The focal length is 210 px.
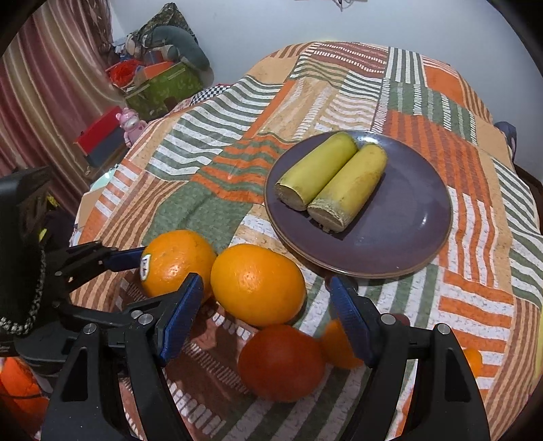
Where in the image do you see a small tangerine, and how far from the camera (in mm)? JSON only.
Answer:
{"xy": [336, 343], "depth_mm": 104}

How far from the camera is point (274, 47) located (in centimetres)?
96.9

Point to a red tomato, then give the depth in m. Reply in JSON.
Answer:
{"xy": [282, 361], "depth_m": 0.091}

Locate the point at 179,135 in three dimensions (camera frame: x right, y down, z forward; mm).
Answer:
(-144, -149, 307)

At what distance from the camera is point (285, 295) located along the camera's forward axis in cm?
11.4

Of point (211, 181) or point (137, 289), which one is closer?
point (137, 289)

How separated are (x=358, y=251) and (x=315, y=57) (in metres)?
0.457

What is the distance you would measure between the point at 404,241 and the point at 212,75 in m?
1.703

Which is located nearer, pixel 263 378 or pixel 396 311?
pixel 263 378

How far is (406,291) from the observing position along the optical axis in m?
0.128

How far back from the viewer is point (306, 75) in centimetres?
33.1

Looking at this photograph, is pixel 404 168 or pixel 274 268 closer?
pixel 274 268

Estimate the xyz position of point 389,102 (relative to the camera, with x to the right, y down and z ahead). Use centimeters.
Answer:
(23.0, -22.7, 29.0)

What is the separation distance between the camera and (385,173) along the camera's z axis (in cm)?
19.2

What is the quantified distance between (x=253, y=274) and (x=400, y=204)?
0.154m

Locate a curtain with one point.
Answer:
(41, 85)

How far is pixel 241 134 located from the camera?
31.0 cm

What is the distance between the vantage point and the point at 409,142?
21.8cm

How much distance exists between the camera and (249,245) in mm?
134

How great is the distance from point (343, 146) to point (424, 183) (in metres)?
0.097

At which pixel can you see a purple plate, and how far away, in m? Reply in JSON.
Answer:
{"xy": [407, 237], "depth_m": 0.150}
